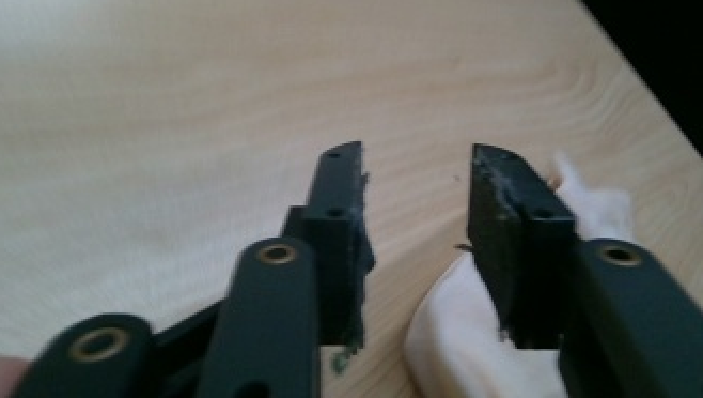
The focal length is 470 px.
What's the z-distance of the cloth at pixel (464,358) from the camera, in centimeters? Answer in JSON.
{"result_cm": 13.1}
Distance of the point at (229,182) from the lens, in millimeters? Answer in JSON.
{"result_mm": 137}
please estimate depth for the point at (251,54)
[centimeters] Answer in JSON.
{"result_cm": 16.8}
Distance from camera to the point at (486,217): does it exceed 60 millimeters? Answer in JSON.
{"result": true}
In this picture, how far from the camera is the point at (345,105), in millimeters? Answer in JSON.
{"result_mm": 183}
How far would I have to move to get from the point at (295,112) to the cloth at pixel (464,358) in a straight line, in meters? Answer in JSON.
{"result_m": 0.098}
